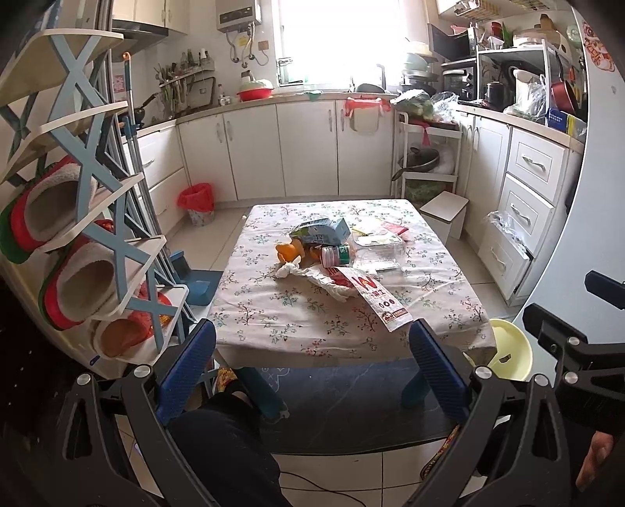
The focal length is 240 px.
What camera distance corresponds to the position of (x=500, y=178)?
2.620ft

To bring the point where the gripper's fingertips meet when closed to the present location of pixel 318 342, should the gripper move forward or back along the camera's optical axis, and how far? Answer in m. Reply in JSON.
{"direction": "forward", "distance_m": 0.209}

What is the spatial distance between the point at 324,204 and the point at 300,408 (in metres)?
0.622

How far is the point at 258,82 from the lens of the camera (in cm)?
130.2

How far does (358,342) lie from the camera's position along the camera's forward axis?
33.4 cm

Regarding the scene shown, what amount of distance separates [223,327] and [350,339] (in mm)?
204

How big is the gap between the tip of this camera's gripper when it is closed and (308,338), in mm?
234

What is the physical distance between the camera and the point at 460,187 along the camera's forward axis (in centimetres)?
120.2

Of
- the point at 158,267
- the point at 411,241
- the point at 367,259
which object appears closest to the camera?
the point at 367,259

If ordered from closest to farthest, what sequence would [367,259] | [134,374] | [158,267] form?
[134,374] → [367,259] → [158,267]

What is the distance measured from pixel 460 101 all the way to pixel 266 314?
1461mm

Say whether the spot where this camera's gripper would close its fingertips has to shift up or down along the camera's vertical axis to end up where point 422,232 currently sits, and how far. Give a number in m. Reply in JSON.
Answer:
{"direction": "up", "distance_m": 0.089}

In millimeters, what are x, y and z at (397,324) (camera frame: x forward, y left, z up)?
(323, -124, -103)

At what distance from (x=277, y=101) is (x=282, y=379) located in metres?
1.458

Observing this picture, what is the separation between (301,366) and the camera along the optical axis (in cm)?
34.2

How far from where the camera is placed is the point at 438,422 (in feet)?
1.683

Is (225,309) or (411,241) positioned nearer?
(225,309)

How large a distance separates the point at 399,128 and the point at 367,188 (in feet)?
1.560

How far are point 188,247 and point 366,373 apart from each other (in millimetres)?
1229

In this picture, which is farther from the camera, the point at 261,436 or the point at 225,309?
the point at 261,436

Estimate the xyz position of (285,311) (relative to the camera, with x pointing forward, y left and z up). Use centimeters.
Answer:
(39.7, 4.3, -9.6)

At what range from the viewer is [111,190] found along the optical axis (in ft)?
0.982

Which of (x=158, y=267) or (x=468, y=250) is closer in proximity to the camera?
(x=158, y=267)

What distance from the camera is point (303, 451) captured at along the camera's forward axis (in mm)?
499

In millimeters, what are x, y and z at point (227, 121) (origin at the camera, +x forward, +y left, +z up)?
(1333, 548, 864)

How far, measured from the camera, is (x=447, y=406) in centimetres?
6.4

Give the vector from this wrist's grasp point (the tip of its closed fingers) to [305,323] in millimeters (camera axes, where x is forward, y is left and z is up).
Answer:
(241, 9, -76)
